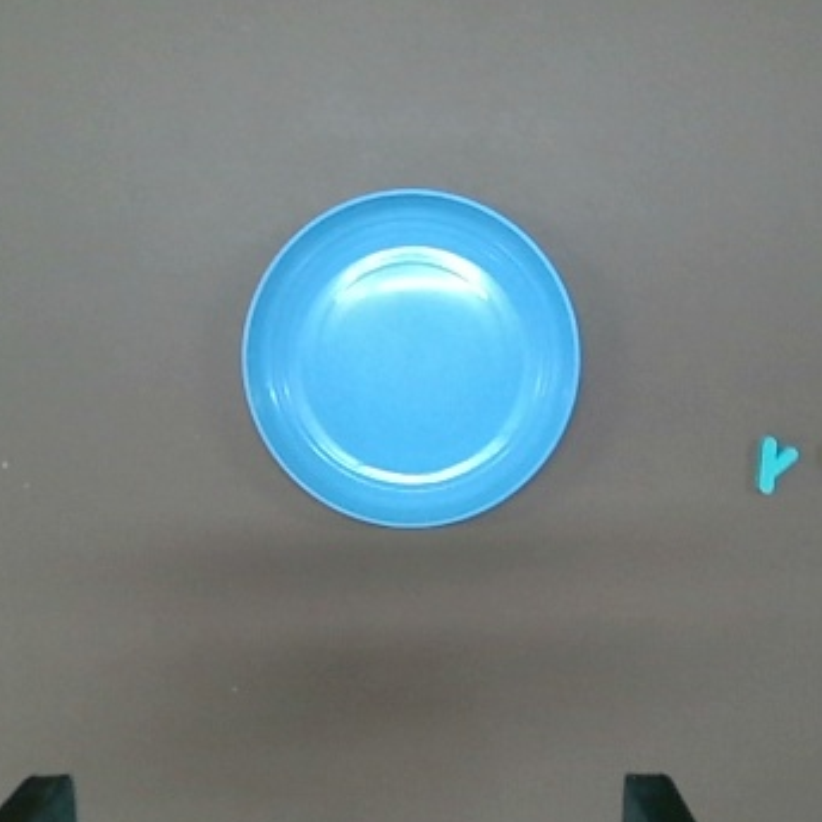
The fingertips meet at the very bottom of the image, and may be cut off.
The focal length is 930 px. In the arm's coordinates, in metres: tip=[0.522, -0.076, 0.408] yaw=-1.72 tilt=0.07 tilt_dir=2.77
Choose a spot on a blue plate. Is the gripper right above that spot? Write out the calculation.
Blue plate: at (412, 333)
Spot straight below the gripper: (405, 441)
Error right in the image: about 0.005 m
Error up in the image: about 0.066 m
Image right, in the arm's axes = (cos(yaw), sin(yaw)) = (cos(-1.72), sin(-1.72)) = (-0.149, -0.989)
Image up, in the arm's axes = (-sin(yaw), cos(yaw)) = (0.989, -0.149)
Move = error right * image right + error up * image up = 0.005 * (-0.149, -0.989) + 0.066 * (0.989, -0.149) = (0.065, -0.015) m
New position = tip + move = (0.522, -0.076) + (0.065, -0.015) = (0.587, -0.091) m
Distance to move = sqrt(0.065^2 + (-0.015)^2) = 0.067 m
Lined up (within 0.02 m)? 0.067 >= 0.02, so no
